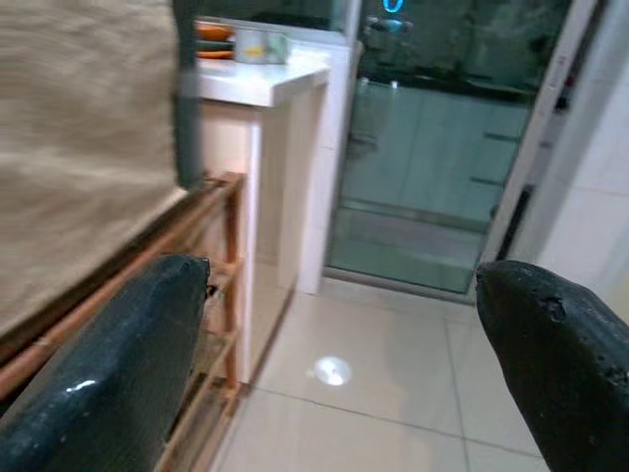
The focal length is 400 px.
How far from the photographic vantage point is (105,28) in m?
0.348

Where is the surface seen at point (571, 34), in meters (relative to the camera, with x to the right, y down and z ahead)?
(0.691, -0.521, 1.056)

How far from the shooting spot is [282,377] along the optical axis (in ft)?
3.526

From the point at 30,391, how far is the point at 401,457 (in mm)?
1012

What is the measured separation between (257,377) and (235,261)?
1.394ft

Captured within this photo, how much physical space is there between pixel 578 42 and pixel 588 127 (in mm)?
229

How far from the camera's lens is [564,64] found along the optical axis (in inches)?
42.74

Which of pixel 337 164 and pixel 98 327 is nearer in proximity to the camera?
pixel 98 327

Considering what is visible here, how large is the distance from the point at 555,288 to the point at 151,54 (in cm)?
45.0

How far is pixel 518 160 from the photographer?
1210 mm

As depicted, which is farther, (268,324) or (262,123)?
(268,324)

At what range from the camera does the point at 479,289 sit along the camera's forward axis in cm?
10.1

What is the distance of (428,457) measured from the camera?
0.912 meters

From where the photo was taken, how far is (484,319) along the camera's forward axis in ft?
0.325

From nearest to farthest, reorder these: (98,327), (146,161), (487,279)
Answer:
(98,327)
(487,279)
(146,161)

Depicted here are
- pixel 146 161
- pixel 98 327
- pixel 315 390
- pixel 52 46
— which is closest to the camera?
pixel 98 327

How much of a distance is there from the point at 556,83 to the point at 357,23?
0.580 meters

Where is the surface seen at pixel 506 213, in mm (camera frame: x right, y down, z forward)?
(632, -58, 1285)

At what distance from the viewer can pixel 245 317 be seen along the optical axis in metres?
0.875

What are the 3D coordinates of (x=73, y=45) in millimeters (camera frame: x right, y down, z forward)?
(-188, -147, 318)

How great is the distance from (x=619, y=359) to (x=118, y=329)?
79 millimetres

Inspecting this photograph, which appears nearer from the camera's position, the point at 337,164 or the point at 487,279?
the point at 487,279

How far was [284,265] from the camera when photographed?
1.111 meters
